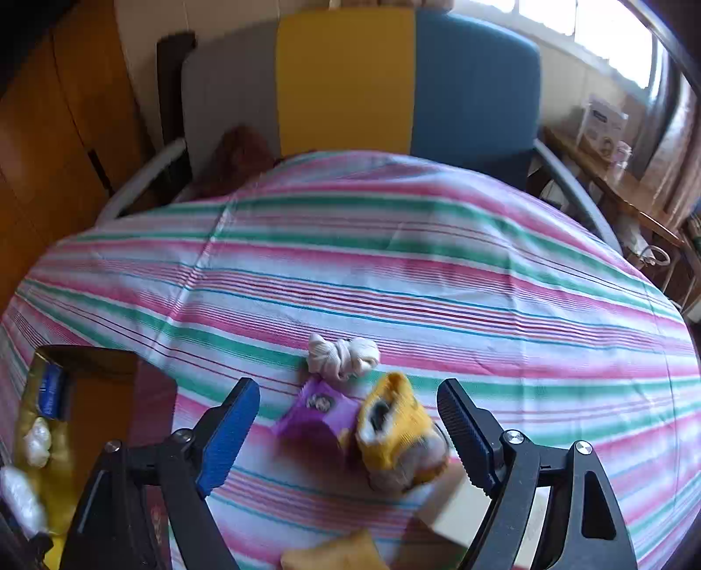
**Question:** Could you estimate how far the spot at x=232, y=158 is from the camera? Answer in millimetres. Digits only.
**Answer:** 617

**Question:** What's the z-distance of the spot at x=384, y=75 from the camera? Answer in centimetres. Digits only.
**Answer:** 49.6

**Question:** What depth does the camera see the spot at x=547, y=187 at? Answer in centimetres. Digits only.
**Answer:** 79.6

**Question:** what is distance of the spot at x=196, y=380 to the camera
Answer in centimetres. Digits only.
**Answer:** 20.1

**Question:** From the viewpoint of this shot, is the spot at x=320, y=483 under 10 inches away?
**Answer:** yep

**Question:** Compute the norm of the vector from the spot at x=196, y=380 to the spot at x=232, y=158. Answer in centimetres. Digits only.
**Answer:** 65.8

